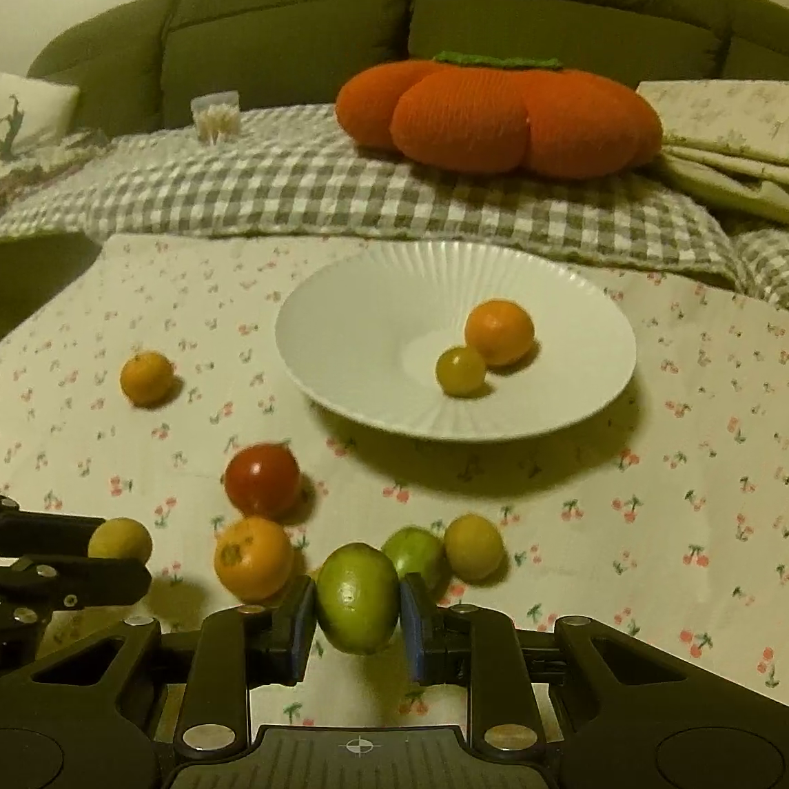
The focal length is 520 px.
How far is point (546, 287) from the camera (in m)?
0.320
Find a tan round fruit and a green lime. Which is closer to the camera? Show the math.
Tan round fruit: at (147, 380), depth ≈ 30.4 cm
Green lime: at (358, 582), depth ≈ 13.0 cm
Compare the depths: 13.0 < 30.4
Closer: green lime
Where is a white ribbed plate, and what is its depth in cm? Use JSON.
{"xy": [362, 333], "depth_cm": 31.8}
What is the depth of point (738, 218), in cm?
45.0
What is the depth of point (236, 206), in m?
0.476
